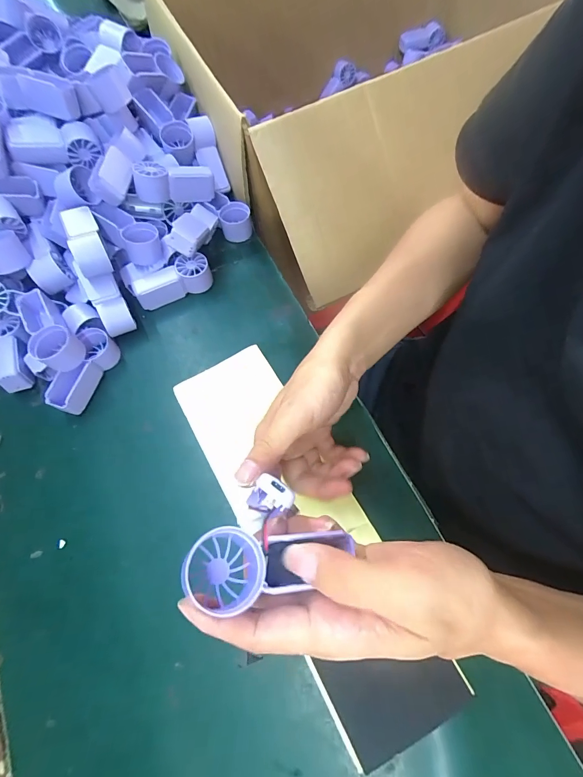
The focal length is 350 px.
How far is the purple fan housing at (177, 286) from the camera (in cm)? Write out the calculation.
Edges: (133, 294), (210, 268)
Real span ≈ 9.7 cm
Apparent span = √((210 - 133)² + (294 - 268)²) = 81 px
Distance from the camera = focal length · real span / apparent span = 350 · 9.7 / 81 = 41.9 cm
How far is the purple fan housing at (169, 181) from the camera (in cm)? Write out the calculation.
Edges: (133, 182), (214, 182)
Real span ≈ 9.6 cm
Apparent span = 214 - 133 = 81 px
Distance from the camera = focal length · real span / apparent span = 350 · 9.6 / 81 = 41.5 cm
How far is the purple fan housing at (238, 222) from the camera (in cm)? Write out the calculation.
Edges: (235, 201), (235, 243)
Real span ≈ 5.5 cm
Apparent span = 243 - 201 = 42 px
Distance from the camera = focal length · real span / apparent span = 350 · 5.5 / 42 = 45.8 cm
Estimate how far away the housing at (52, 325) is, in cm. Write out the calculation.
Edges: (20, 295), (70, 371)
Real span ≈ 9.4 cm
Apparent span = √((70 - 20)² + (371 - 295)²) = 91 px
Distance from the camera = focal length · real span / apparent span = 350 · 9.4 / 91 = 36.2 cm
